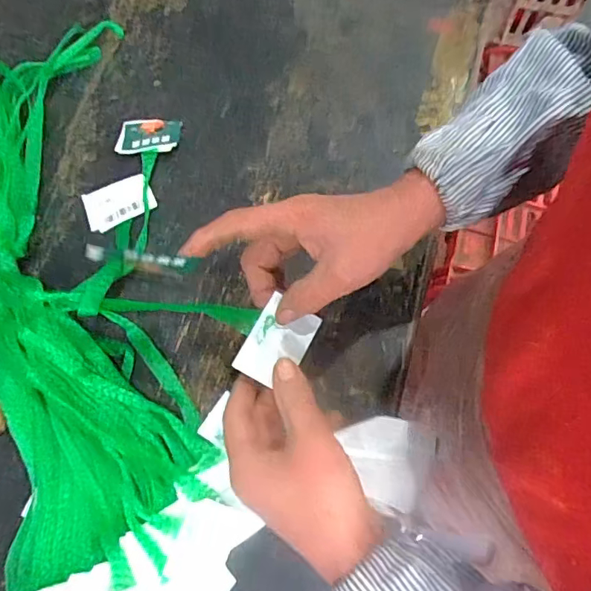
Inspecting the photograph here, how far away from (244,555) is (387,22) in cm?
53.2

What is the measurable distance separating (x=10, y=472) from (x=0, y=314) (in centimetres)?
13.3

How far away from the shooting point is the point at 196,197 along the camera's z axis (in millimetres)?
497

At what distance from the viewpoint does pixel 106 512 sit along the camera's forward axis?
1.269 feet

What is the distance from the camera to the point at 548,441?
23.4 centimetres

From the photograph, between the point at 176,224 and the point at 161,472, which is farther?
the point at 176,224

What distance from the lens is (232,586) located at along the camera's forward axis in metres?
0.391

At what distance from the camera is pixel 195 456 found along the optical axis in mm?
401

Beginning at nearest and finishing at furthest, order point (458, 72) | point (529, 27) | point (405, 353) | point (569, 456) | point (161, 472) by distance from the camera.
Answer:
point (569, 456) → point (161, 472) → point (405, 353) → point (458, 72) → point (529, 27)

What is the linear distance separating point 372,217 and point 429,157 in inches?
2.13

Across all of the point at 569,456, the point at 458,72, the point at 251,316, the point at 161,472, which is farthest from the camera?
the point at 458,72

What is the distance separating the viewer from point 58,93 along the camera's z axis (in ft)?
1.750

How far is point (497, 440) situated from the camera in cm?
28.2

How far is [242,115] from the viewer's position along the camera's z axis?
529mm

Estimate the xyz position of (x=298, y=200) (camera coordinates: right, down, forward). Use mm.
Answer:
(2, -61, 328)

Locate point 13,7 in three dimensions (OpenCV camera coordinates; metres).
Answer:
(-0.319, -0.326, 0.576)

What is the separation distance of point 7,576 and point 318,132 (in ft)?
1.521

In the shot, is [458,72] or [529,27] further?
[529,27]

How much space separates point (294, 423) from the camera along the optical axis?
303 millimetres

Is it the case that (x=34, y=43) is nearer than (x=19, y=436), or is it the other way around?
(x=19, y=436)

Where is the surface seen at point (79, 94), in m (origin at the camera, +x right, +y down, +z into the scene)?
(-0.227, -0.211, 0.536)

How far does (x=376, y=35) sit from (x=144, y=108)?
254 millimetres

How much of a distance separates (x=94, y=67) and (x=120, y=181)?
0.479 ft
